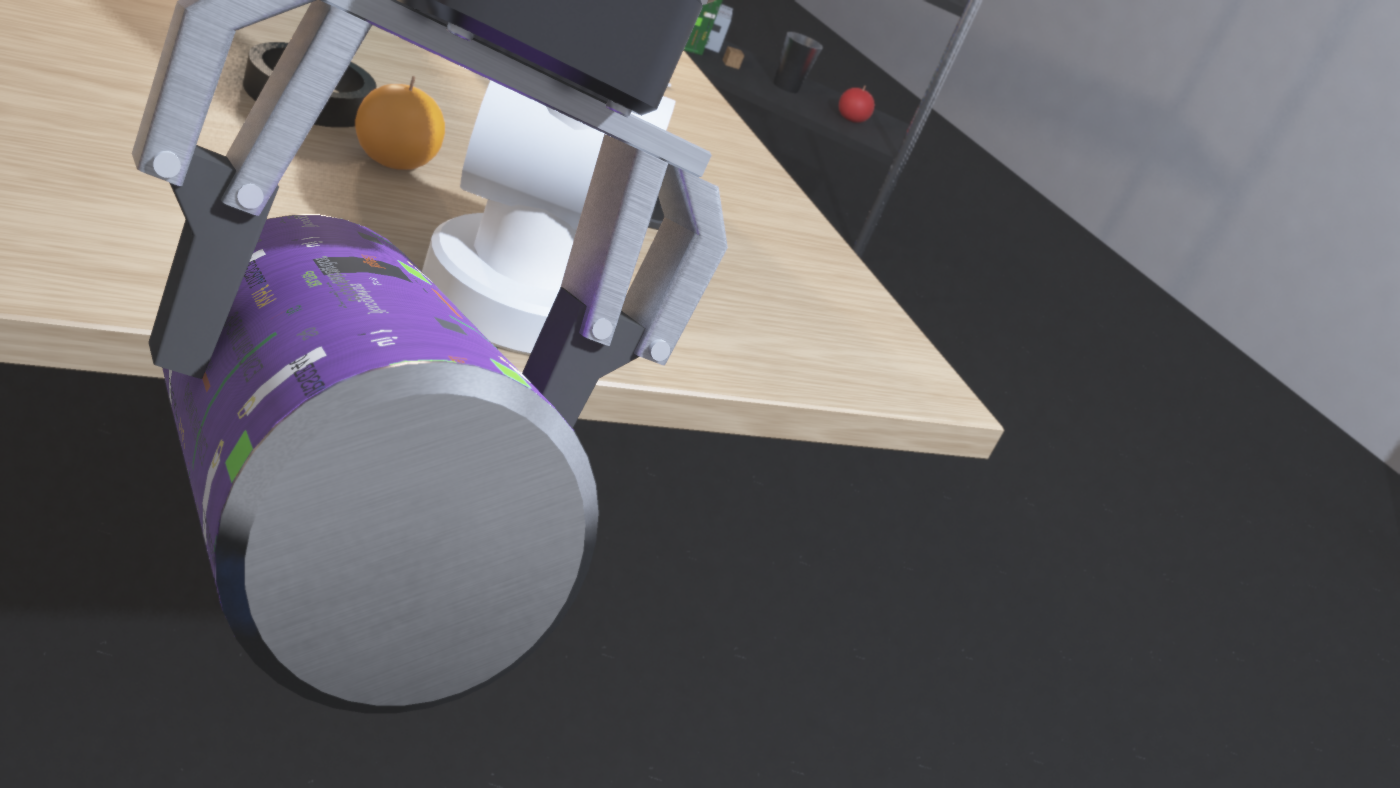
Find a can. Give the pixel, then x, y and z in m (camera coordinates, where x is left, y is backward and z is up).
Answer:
(377, 479), at (0.053, -0.215, -0.014)

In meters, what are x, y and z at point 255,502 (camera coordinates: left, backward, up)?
(0.070, -0.208, -0.017)

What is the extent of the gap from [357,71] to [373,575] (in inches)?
34.57

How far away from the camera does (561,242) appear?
2.601 feet

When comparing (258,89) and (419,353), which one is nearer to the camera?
(419,353)

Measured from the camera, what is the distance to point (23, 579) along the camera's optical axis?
1.320 m

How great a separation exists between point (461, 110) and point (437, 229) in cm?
30.4

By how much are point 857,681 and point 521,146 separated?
3.542ft

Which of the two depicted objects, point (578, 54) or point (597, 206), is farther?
point (597, 206)

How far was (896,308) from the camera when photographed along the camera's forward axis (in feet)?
3.543

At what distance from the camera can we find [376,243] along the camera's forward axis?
301 mm

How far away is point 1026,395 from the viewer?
2597mm

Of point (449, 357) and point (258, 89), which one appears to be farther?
point (258, 89)

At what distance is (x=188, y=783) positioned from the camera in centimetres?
119.2

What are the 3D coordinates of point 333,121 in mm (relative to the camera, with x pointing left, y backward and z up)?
(272, -979, 202)

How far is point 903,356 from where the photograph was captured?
3.297 feet

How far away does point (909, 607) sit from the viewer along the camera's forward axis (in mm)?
1837

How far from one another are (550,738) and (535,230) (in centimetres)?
76.5
